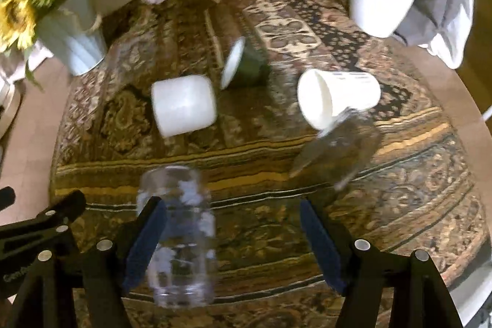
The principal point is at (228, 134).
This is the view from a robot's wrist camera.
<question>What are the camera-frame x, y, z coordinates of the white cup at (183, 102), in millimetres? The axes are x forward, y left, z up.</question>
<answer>235, 52, 40</answer>
